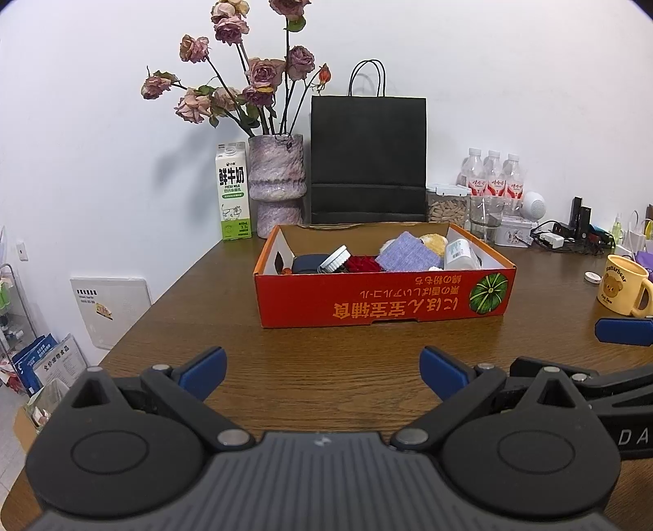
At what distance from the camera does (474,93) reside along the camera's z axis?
0.624 m

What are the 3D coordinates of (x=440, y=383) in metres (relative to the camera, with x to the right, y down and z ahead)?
(0.049, 0.047, 0.117)

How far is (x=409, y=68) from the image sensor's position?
24.30 inches

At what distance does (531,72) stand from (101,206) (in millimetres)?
1402

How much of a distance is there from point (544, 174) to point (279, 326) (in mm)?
850

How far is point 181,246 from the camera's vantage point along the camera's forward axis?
84.2 cm

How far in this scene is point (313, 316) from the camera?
0.353 metres

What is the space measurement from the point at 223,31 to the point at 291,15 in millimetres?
121

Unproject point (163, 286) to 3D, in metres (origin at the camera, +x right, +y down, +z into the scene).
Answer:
(-0.524, 0.045, 0.901)

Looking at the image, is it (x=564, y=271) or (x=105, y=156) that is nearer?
(x=564, y=271)

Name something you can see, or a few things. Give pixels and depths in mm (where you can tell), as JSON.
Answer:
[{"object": "white bottle", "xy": [459, 253], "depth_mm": 380}, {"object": "milk carton", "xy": [232, 191], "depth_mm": 675}, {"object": "yellow bear mug", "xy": [623, 291]}, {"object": "red cardboard box", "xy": [384, 297], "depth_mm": 344}, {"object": "purple cloth", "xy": [408, 253], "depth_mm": 430}, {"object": "white-lidded jar", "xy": [334, 260], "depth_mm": 383}]

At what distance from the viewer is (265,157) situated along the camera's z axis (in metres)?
0.616

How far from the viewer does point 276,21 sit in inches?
22.81

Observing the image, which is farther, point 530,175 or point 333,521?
point 530,175

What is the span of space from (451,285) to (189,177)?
0.730 metres

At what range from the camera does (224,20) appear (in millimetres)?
384

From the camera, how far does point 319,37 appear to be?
598 millimetres

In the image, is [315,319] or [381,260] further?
[381,260]
